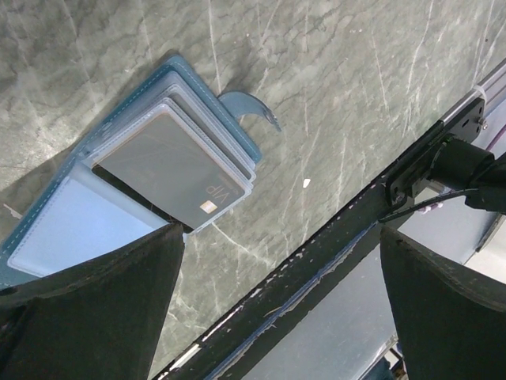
**Determine the left-right offset of the dark grey card at (x=160, y=161) from the fingertips. Measure in inches. A rough figure will do.**
left by 3 inches

